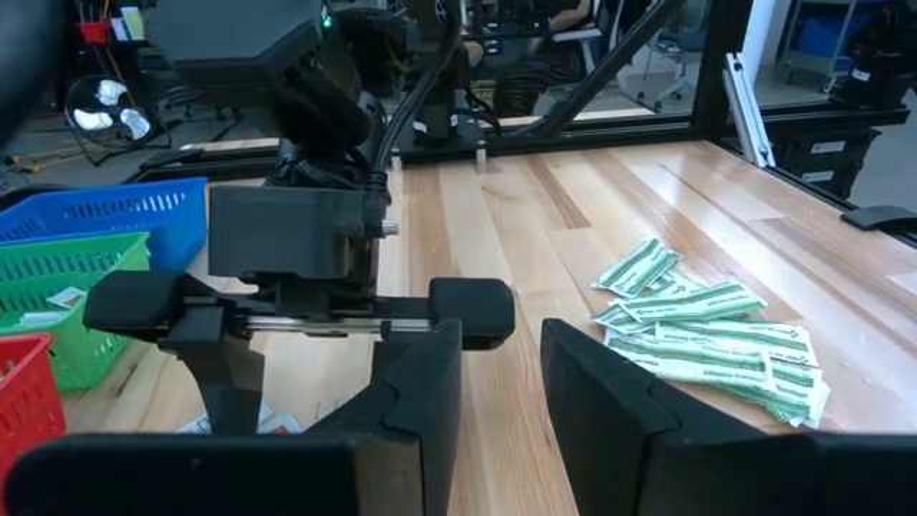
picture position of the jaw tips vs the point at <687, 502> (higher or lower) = higher
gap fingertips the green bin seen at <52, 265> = 38.2 cm
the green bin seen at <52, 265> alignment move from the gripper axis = left by 30.9 cm, then down by 6.1 cm
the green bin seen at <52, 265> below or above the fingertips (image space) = above
